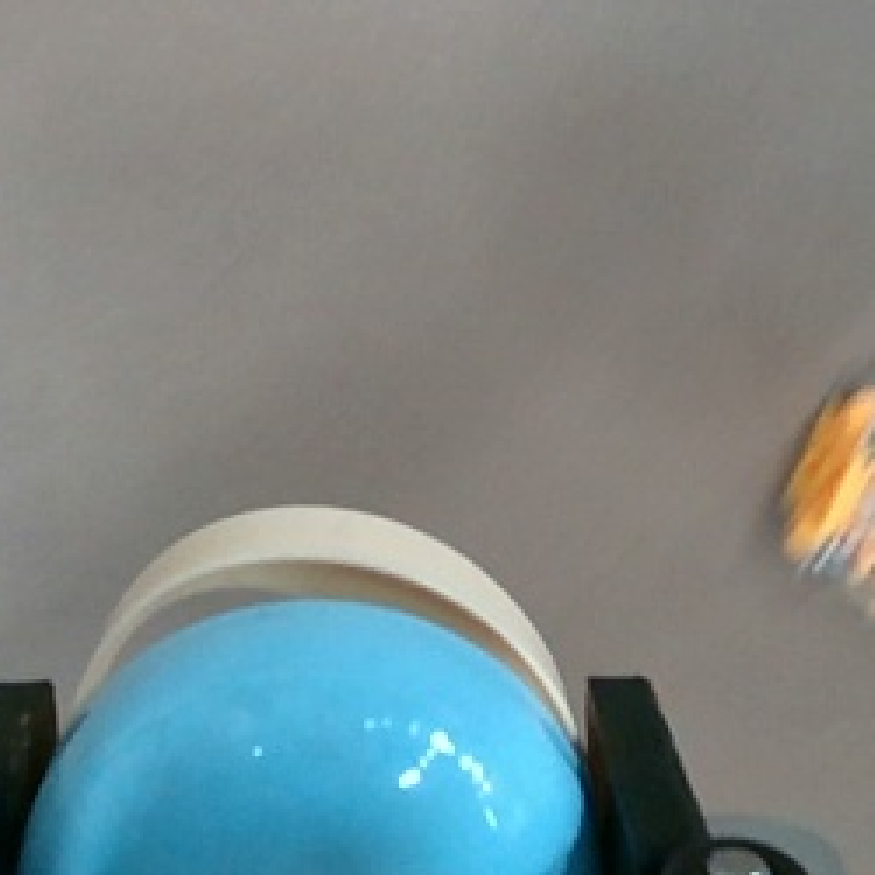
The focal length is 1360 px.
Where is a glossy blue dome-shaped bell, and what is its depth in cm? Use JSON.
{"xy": [316, 782], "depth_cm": 11.4}
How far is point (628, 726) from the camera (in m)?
0.140
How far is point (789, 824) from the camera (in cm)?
27.9
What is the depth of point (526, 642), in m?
0.140
